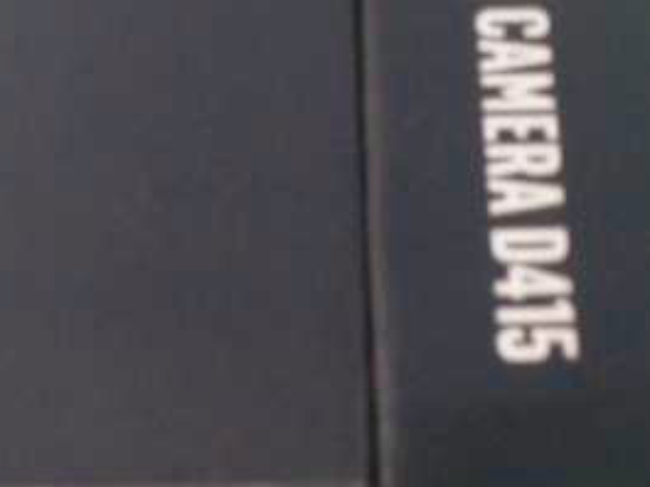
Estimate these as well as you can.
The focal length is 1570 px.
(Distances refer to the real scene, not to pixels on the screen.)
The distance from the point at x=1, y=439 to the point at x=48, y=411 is 0.3 cm.
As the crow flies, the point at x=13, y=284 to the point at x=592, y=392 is 3.5 cm.
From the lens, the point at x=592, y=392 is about 9.2 cm away.
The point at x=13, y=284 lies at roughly 9.3 cm from the camera.
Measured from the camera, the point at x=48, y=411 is 9.1 cm away.
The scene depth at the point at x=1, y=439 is 9.1 cm.
